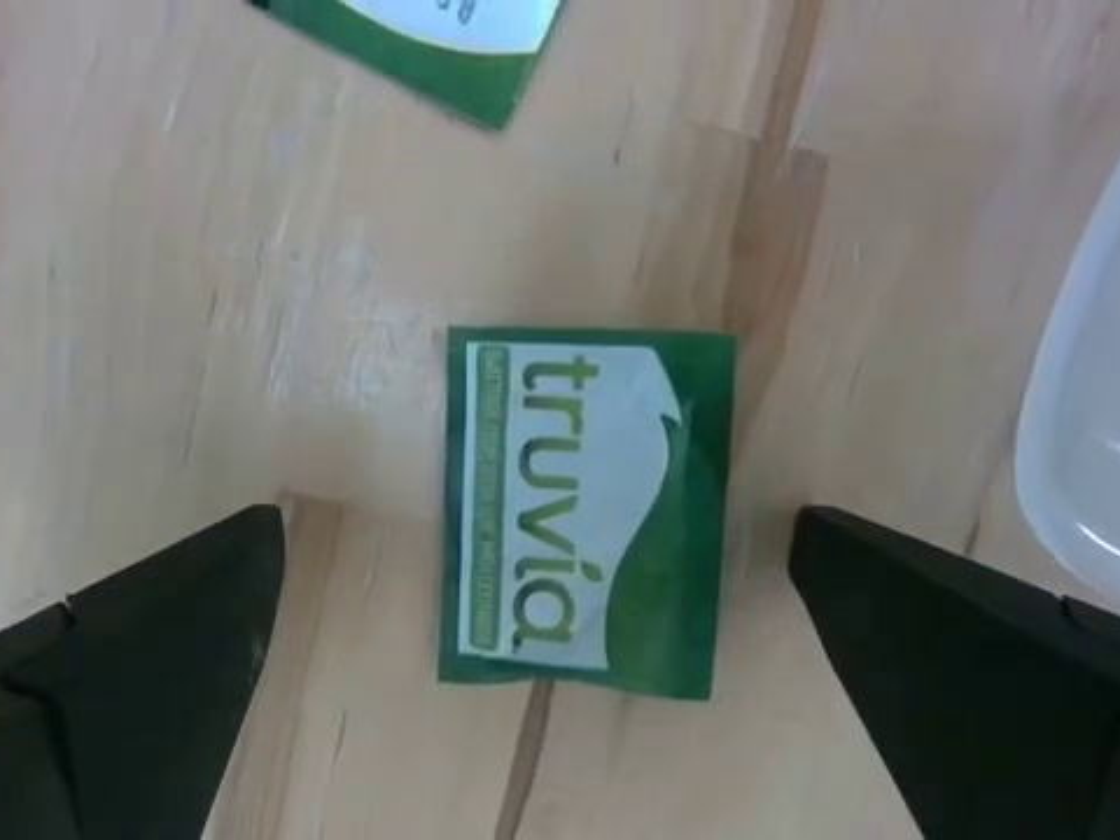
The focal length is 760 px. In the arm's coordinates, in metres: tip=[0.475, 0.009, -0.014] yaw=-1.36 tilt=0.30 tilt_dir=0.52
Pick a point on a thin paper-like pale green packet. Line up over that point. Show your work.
Thin paper-like pale green packet: pixel (456, 47)
Spot straight below the gripper: (560, 550)
Gap right in the picture ≈ -0.015 m
Gap up in the picture ≈ 0.070 m
Picture right, in the arm's axes = (cos(yaw), sin(yaw)) = (cos(-1.36), sin(-1.36)) = (0.209, -0.978)
Picture up, in the arm's axes = (-sin(yaw), cos(yaw)) = (0.978, 0.209)
Move = gap right · picture right + gap up · picture up = -0.015 · (0.209, -0.978) + 0.070 · (0.978, 0.209) = (0.065, 0.029) m
New position = tip + move = (0.475, 0.009) + (0.065, 0.029) = (0.540, 0.038) m
Length of the move = √(0.065² + 0.029²) = 0.071 m
Already lined up (within 0.02 m)? 0.071 ≥ 0.02, so no
